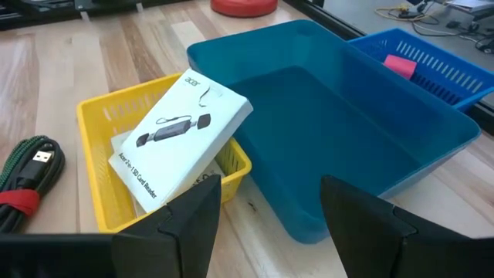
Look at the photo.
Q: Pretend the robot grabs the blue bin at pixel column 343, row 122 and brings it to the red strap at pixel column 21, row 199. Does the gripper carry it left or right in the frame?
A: left
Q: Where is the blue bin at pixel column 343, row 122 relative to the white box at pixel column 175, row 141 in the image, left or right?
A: right
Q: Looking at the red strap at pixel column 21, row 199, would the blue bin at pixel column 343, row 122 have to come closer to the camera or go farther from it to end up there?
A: closer
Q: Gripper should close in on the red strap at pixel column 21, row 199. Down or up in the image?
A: down
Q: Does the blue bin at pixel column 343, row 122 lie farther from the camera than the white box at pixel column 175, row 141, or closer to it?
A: farther
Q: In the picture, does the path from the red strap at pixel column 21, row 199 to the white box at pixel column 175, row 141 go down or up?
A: up
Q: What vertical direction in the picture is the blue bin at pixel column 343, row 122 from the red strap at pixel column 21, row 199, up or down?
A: up
